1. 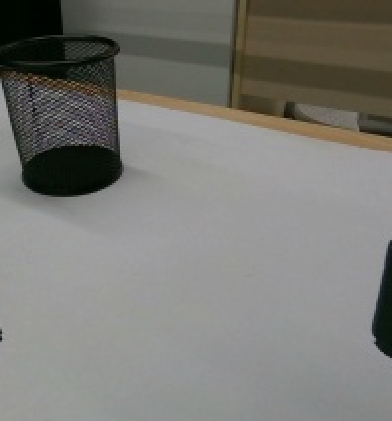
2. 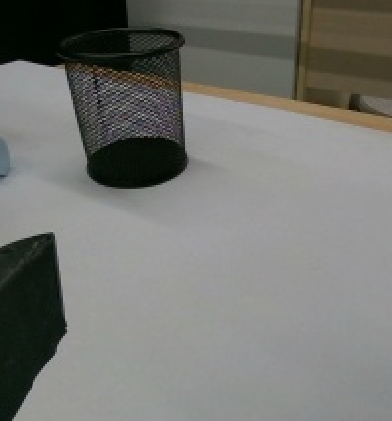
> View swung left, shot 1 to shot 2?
yes
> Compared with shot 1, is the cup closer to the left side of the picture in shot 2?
no
